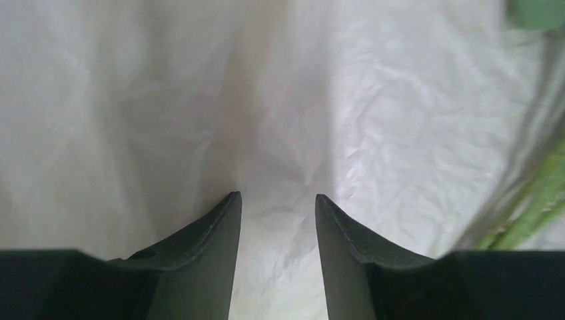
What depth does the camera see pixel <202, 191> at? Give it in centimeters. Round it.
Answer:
18 cm.
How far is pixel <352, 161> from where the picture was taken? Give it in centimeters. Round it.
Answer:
17 cm.
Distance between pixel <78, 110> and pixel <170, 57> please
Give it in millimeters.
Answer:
65 mm.
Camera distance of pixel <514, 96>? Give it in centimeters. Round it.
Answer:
16 cm.
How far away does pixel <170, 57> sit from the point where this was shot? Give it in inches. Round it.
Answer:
6 in.
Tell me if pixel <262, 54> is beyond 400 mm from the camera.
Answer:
No.
